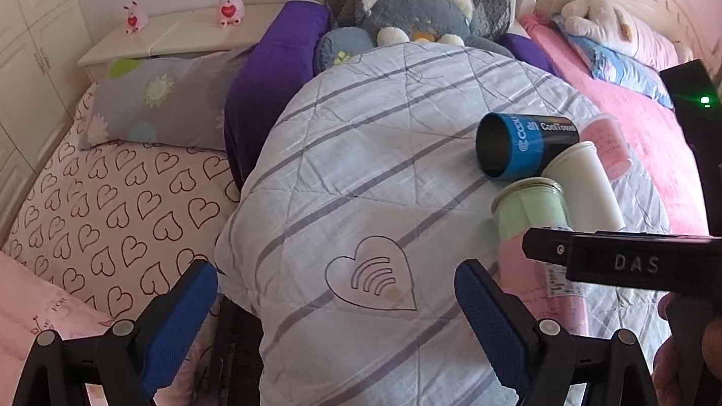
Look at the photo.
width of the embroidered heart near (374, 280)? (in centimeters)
6.5 centimeters
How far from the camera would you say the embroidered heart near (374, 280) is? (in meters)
0.221 meters
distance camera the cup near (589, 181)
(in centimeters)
22.0 centimeters
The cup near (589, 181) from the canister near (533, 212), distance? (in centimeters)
9.9 centimeters
